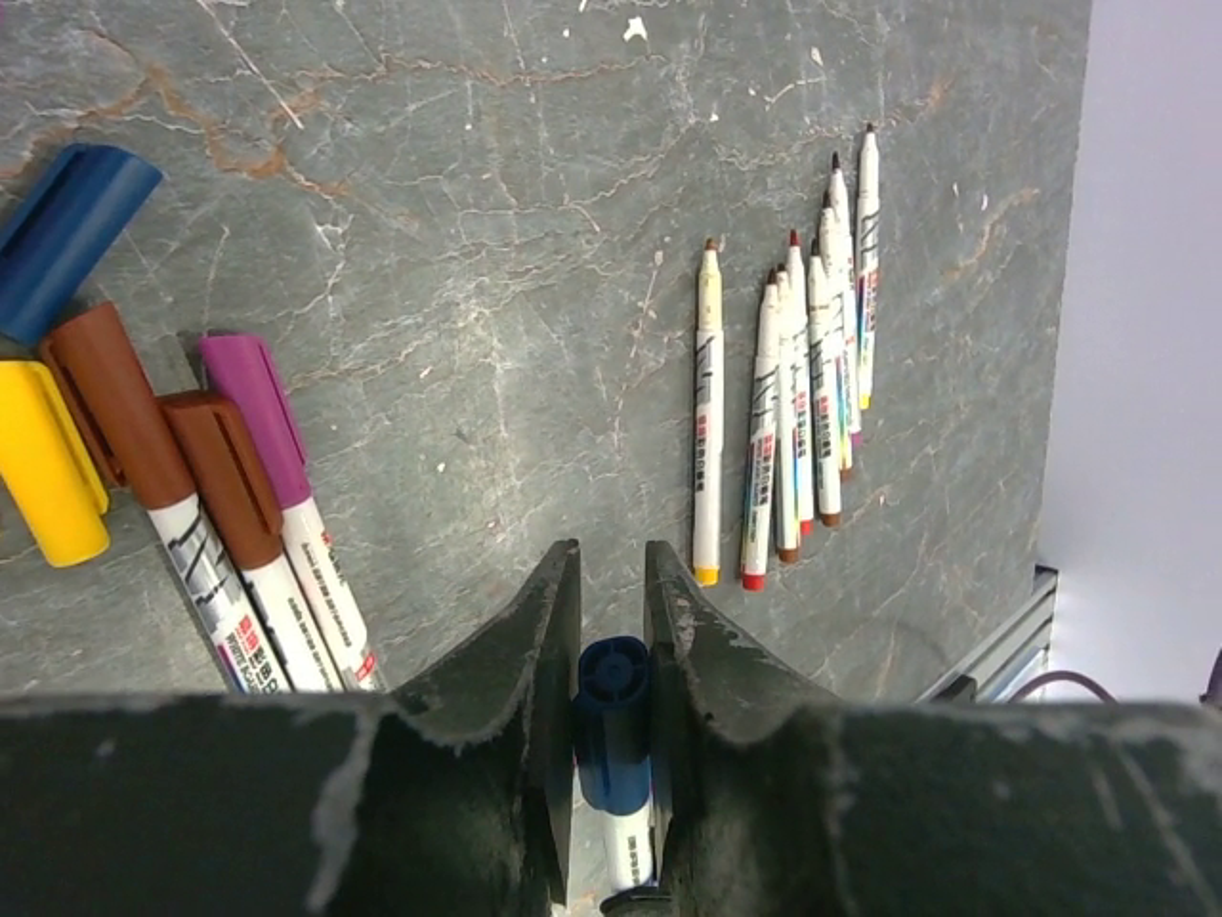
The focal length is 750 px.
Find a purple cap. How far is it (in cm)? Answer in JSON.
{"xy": [239, 363], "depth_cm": 16.1}
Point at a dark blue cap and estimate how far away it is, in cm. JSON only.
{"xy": [613, 667], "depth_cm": 11.4}
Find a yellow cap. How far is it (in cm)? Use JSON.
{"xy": [48, 472], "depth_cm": 14.0}
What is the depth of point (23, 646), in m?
0.149
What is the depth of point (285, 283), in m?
0.175
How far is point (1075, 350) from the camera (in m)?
0.640
